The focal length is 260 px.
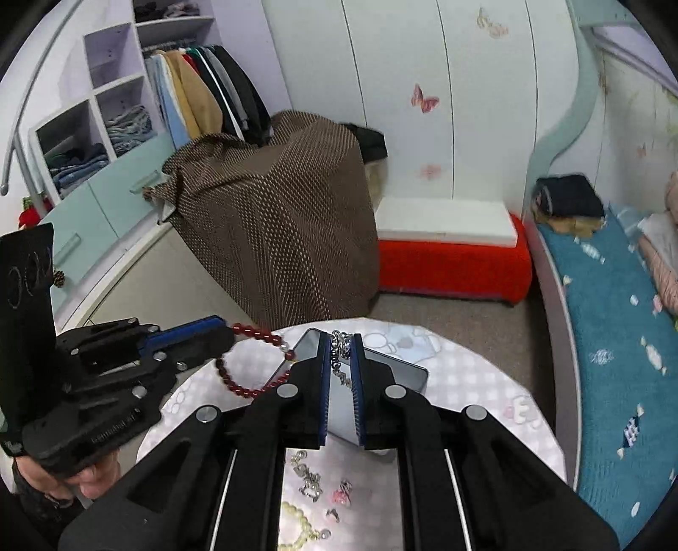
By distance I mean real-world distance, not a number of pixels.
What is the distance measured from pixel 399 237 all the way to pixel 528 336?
0.751 metres

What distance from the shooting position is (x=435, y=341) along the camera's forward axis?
1.030 ft

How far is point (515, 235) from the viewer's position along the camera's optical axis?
2.861ft

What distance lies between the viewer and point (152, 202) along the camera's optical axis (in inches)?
28.45

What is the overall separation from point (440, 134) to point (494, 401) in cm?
110.1

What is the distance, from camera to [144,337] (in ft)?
0.407

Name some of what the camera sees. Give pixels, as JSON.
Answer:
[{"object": "grey box", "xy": [398, 367]}, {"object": "silver chain", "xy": [340, 354]}]

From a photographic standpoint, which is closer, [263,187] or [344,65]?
[263,187]

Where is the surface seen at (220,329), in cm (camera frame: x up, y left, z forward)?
(-3.1, 6.9, 13.8)

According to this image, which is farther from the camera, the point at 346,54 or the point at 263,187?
the point at 346,54

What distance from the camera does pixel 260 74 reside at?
91.3 centimetres

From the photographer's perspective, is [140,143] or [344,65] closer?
[140,143]

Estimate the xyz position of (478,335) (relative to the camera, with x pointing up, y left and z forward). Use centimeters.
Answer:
(-26.4, -61.6, 102.0)

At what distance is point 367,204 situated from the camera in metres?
0.937

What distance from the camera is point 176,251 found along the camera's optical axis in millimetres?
774

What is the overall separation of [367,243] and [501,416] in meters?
0.822

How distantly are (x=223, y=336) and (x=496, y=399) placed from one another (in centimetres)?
28.6

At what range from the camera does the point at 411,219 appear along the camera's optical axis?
43.22 inches
